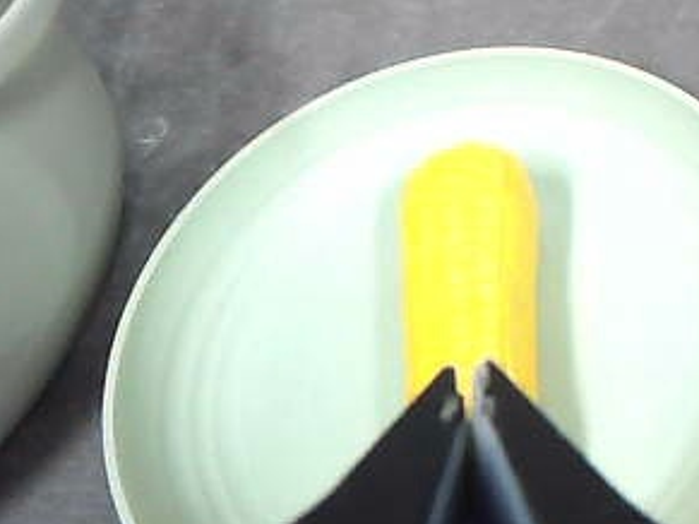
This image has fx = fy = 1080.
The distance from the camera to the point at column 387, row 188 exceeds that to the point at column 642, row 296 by 6 centimetres.
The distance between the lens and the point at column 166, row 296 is 35 centimetres.
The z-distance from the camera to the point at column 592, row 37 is 38 centimetres.
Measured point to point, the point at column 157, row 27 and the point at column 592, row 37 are 19 centimetres apart.
